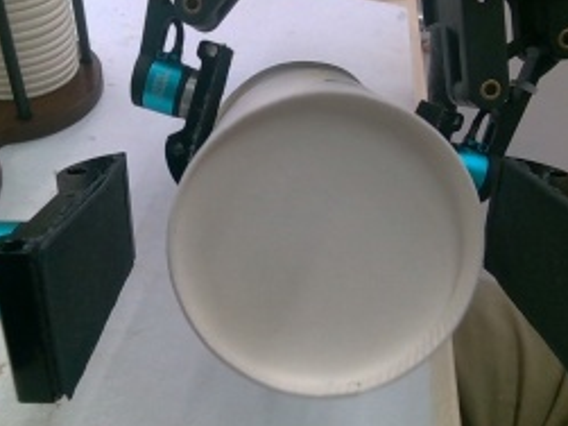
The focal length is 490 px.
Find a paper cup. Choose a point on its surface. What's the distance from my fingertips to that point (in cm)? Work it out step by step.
Where the fingertips would meet: at (306, 211), depth ≈ 11.4 cm
Paper cup: at (326, 239), depth ≈ 7.3 cm
Ahead = object depth - fingertip depth = 7.3 - 11.4 = -4.1 cm
Right of the fingertips ≈ 0.0 cm
Down from the fingertips ≈ 0.1 cm
Distance = √(ahead² + right² + down²) = √((-4.1)² + 0.0² + 0.1²) = 4.1 cm
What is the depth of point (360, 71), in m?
0.37
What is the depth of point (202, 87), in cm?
13.4
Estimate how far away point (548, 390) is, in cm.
29.6
